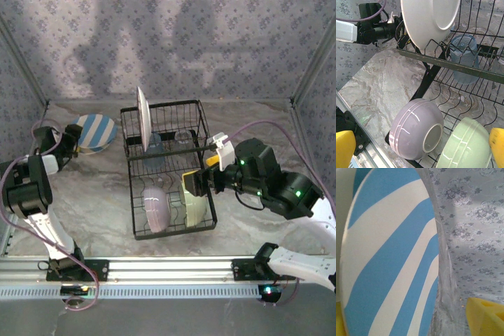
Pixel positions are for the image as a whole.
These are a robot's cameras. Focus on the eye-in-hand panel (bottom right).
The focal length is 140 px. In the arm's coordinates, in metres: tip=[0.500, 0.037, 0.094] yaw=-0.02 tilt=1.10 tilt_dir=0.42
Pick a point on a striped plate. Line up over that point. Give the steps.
Striped plate: at (390, 256)
Going straight down, the gripper lands at: (405, 303)
Gap right in the picture ≈ -0.016 m
Gap up in the picture ≈ 0.034 m
Picture right, in the arm's axes = (cos(yaw), sin(yaw)) = (cos(-0.02), sin(-0.02)) = (1.000, -0.020)
Picture up, in the arm's axes = (-sin(yaw), cos(yaw)) = (0.020, 1.000)
Move = gap right * picture right + gap up * picture up = -0.016 * (1.000, -0.020) + 0.034 * (0.020, 1.000) = (-0.015, 0.034) m
Target = tip + move = (0.500, 0.037) + (-0.015, 0.034) = (0.485, 0.071) m
Length of the move = sqrt((-0.015)^2 + 0.034^2) = 0.037 m
Lined up before the move (within 0.02 m)? 0.037 >= 0.02, so no
